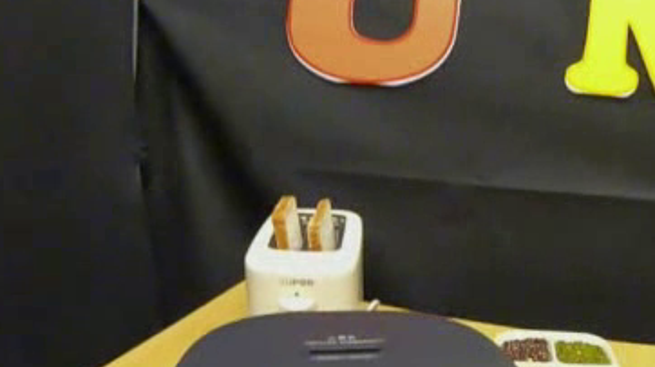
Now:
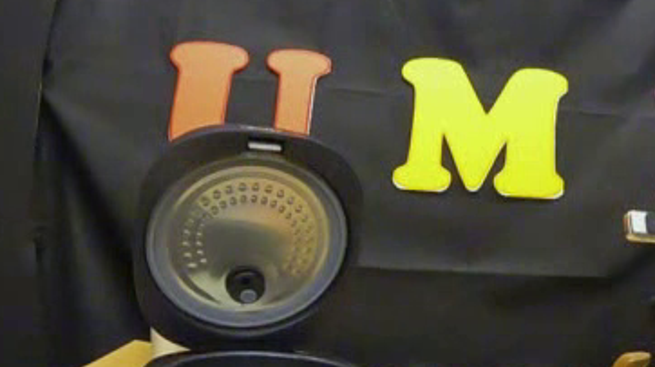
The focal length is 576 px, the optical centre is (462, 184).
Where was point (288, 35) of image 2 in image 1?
out of view
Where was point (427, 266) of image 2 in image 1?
[606, 191]
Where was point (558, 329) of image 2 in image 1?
out of view
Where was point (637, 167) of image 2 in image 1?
out of view
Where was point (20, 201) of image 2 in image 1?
[117, 123]
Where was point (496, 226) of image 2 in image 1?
out of view
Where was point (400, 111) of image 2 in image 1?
out of view
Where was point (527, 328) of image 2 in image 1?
out of view
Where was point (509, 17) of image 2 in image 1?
out of view
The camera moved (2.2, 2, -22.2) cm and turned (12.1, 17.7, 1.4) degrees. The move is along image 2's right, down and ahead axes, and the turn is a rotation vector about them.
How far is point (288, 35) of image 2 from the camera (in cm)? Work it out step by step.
Match in image 1: out of view, so can't triangulate
Depth ~ 109.3 cm
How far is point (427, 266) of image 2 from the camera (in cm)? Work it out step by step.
Match in image 1: (606, 191)
Lens distortion: too large to triangulate
Depth ~ 112.0 cm
